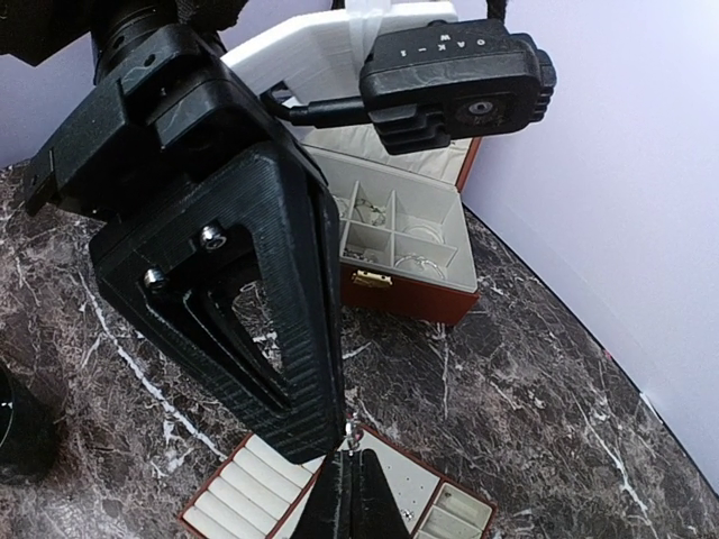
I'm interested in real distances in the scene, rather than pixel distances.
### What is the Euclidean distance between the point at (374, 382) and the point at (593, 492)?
Looks like 28.8 centimeters.

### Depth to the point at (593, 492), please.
Approximately 31.9 centimeters.

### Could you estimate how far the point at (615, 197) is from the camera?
I'd say 41.7 centimeters.

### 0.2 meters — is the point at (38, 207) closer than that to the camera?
Yes

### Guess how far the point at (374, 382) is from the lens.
It's about 35.5 centimeters away.

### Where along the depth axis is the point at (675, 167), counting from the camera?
33.9 centimeters from the camera.

